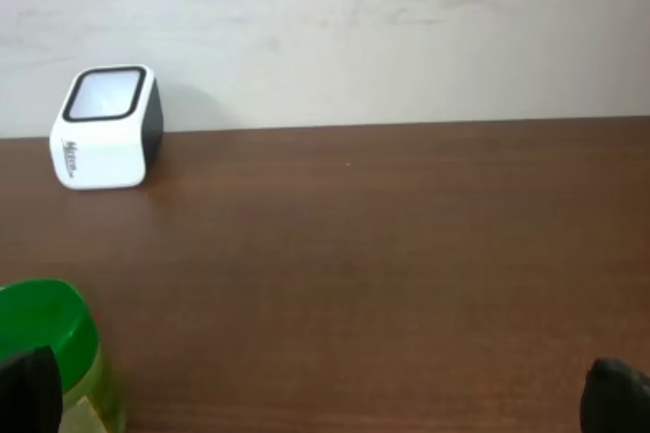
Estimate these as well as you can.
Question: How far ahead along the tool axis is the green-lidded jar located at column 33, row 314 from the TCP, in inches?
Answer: 4.9 in

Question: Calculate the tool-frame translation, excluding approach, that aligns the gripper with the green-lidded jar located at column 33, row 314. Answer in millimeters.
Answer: left by 127 mm, down by 83 mm

